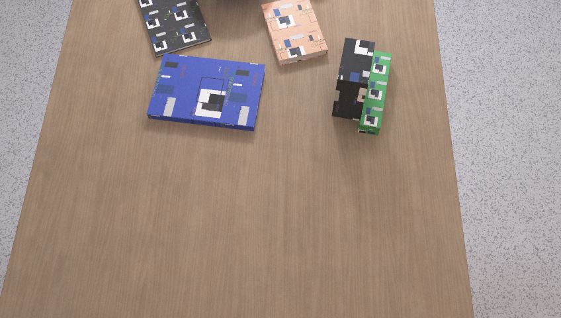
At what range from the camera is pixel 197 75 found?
116.9 centimetres

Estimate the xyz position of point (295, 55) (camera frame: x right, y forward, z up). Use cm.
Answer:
(3.5, 118.7, 24.0)

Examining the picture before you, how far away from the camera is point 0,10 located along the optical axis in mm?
2499

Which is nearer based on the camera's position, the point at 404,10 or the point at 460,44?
the point at 404,10

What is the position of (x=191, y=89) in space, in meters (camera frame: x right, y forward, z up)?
(-0.202, 1.153, 0.157)

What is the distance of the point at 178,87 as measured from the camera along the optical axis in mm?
1156

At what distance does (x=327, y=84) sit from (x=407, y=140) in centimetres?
22.4

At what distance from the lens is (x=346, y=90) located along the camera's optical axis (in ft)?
3.401

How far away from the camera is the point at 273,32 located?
1.216 metres

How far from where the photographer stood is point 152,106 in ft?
3.727

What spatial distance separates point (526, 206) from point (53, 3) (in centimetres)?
236.5

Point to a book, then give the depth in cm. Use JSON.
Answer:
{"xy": [207, 92], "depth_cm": 114.9}

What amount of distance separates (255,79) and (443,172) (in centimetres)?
46.4

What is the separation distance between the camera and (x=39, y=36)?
2.429 metres

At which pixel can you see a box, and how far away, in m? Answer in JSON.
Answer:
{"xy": [352, 78], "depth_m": 1.008}

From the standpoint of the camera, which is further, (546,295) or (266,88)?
(546,295)

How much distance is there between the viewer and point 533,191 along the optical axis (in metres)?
2.067

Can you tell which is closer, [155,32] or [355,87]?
[355,87]

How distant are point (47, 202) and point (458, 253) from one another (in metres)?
0.852
